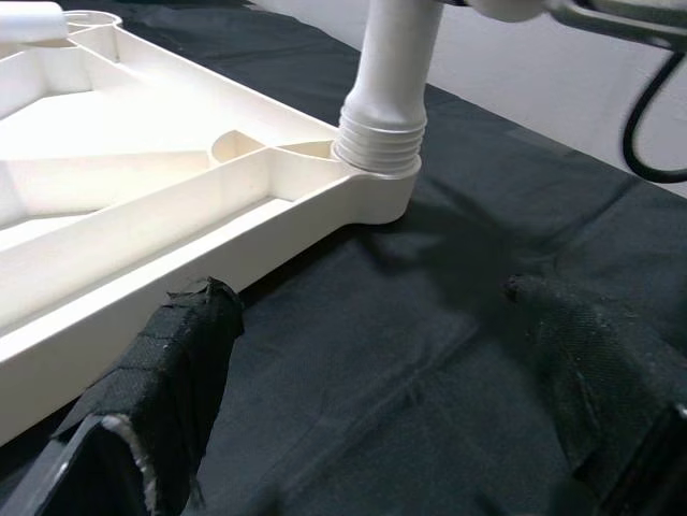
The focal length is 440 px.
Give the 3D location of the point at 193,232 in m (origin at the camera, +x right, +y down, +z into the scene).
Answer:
(-0.085, -0.013, 0.247)

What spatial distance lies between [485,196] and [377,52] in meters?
0.149

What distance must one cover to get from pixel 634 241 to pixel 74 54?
1.530 feet

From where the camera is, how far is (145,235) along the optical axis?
0.221m

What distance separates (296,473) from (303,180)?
0.172 metres

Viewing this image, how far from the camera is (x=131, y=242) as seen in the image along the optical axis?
0.708 feet

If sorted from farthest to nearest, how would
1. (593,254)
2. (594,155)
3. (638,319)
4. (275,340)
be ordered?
1. (594,155)
2. (593,254)
3. (275,340)
4. (638,319)

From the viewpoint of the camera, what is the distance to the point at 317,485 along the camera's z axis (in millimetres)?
157

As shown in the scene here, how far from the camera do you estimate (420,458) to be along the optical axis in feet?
0.556

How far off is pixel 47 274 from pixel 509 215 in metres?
0.282

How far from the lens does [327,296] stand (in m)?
0.229

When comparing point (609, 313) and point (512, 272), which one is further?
point (512, 272)

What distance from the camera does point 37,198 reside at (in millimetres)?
233

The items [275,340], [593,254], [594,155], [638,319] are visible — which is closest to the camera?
[638,319]

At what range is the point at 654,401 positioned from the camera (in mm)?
62

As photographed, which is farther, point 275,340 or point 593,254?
point 593,254

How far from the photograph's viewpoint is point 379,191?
272mm

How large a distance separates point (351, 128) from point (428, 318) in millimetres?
119

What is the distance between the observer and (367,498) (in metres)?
0.156

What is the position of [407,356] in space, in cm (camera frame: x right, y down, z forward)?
(3.0, 4.7, 20.6)

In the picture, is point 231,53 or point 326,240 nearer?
point 326,240

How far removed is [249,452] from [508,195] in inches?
10.72

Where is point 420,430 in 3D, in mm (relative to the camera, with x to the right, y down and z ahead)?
(31, 71, 178)
